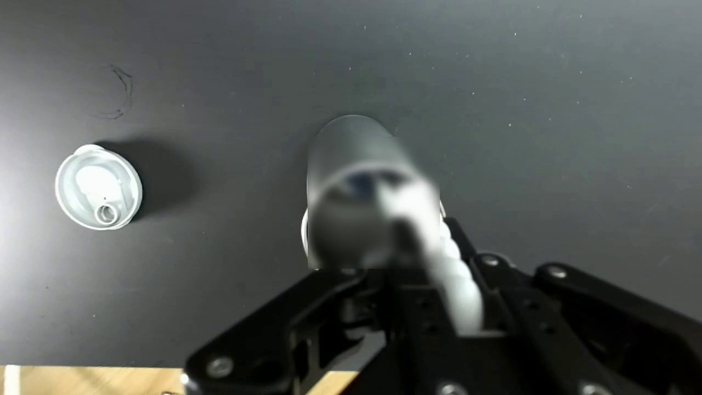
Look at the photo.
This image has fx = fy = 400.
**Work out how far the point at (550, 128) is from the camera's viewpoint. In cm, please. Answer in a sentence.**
I'd estimate 46.3cm.

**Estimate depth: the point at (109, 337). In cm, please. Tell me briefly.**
About 51.4cm.

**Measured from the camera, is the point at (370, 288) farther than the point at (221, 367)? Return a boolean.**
True

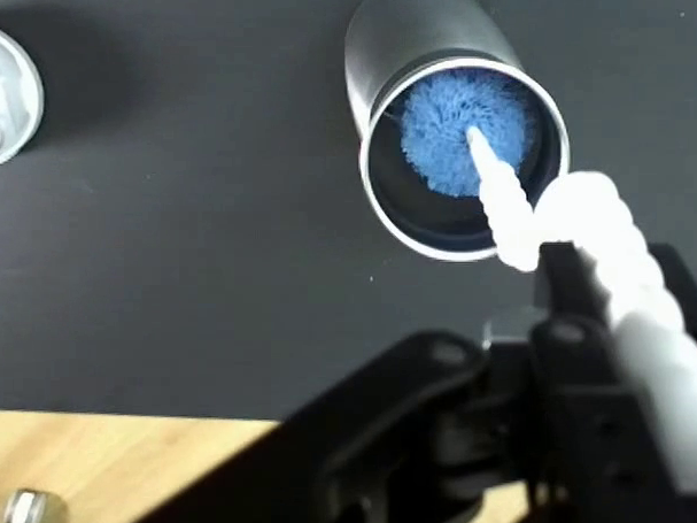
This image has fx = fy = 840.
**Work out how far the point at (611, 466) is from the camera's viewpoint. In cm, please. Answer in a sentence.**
I'd estimate 8.9cm.

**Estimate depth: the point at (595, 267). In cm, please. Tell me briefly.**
About 15.2cm.

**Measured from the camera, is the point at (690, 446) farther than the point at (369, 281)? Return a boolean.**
False

